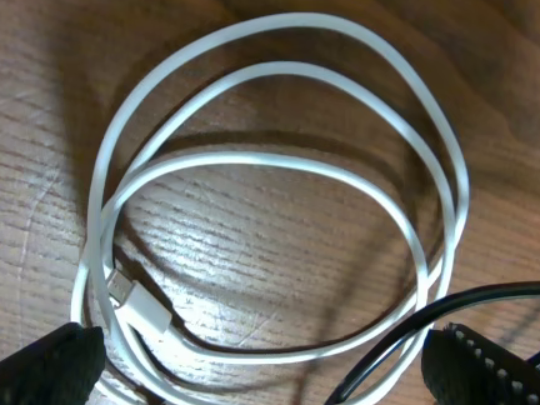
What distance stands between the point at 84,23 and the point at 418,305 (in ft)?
0.407

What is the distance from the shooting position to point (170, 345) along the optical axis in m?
0.129

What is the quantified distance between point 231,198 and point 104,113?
39mm

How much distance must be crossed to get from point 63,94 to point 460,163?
109 millimetres

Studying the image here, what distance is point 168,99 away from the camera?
0.332 ft

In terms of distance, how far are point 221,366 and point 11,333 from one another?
0.066 m

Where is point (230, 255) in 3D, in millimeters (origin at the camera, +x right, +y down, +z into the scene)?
(-12, 16, 121)

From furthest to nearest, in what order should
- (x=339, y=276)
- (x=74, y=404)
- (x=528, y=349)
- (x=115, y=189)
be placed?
(x=528, y=349) > (x=339, y=276) > (x=115, y=189) > (x=74, y=404)

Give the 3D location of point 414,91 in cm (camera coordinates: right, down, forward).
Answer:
(3.9, -3.0, 11.0)

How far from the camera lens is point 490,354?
78 millimetres

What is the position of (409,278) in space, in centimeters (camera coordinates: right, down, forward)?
(4.6, 2.5, 13.4)

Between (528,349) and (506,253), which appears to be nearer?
(506,253)

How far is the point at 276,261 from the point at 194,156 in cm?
4.1

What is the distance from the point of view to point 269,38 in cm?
9.9

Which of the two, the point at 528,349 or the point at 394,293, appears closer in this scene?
the point at 394,293

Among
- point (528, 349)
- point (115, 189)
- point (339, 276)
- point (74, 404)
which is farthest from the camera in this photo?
point (528, 349)

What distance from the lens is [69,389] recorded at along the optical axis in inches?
3.40

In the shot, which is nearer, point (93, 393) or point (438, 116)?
point (438, 116)

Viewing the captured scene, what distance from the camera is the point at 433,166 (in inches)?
4.60

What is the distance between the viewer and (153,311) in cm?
11.8

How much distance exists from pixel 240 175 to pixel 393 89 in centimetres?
4.7

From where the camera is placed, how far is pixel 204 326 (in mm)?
129

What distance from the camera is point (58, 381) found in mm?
82
